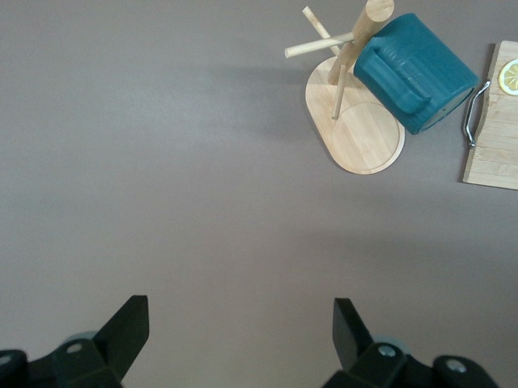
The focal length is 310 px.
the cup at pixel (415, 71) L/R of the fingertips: Right
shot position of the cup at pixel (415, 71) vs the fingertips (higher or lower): Higher
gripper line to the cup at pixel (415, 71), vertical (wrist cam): 168 mm up
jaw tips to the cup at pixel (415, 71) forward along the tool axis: 142 mm
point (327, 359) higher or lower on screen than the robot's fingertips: Lower
